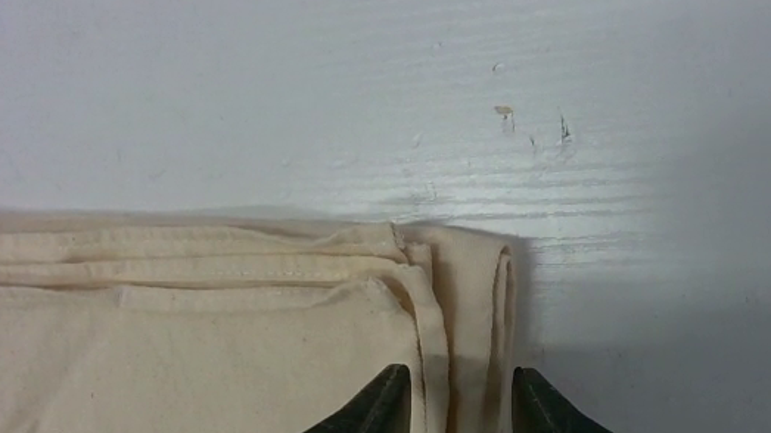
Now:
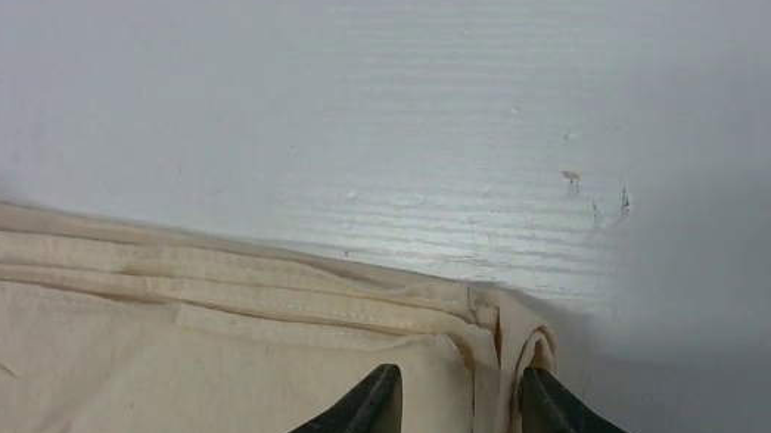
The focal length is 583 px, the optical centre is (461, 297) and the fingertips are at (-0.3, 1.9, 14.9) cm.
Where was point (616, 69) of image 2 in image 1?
out of view
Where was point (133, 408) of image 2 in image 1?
[94, 398]
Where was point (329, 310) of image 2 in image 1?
[265, 271]
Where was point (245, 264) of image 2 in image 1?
[179, 235]
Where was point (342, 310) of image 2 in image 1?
[278, 269]
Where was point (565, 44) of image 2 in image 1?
out of view
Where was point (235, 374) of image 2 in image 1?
[185, 351]
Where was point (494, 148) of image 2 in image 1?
[422, 91]
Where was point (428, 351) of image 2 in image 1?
[366, 300]
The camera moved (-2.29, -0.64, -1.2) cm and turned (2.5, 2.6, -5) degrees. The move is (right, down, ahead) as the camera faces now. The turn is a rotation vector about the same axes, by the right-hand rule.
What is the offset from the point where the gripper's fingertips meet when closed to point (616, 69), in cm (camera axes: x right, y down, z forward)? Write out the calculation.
In image 1: out of view, so can't triangulate
Estimated depth ~ 16.2 cm
Right of the camera = (x - centre x) * depth / focal length = (616 - 461) * 16.2 / 583 = 4.3 cm
Down from the camera = (y - centre y) * depth / focal length = (69 - 297) * 16.2 / 583 = -6.3 cm
Offset = (right, down, depth) - fingertips = (4.3, -6.3, 16.2) - (-0.3, 1.9, 14.9) = (4.6, -8.2, 1.3) cm
Between the fingers? no
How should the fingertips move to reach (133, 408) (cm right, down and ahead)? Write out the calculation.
In image 1: (94, 398)
Lens distortion: small
With the camera's turn undone = (94, 398) rotated by (-2.5, -2.6, 5) degrees = (44, 393)
Disparity in x = 44 - 133 = -89 px
Pixels from centre = 44 - 461 = -417 px
Depth = (focal length * move right - pixels from centre * move ahead) / disparity = (583 * (-2.29) - (-417) * (-1.2)) / (-89) = (-1335.07 - 500.4) / (-89) = -1835.47 / (-89) = 20.6 cm
Right of the camera ~ -11.7 cm
Down from the camera ~ 4.0 cm
Offset = (right, down, depth) - fingertips = (-11.7, 4.0, 20.6) - (-0.3, 1.9, 14.9) = (-11.4, 2.1, 5.7) cm
Between the fingers? no
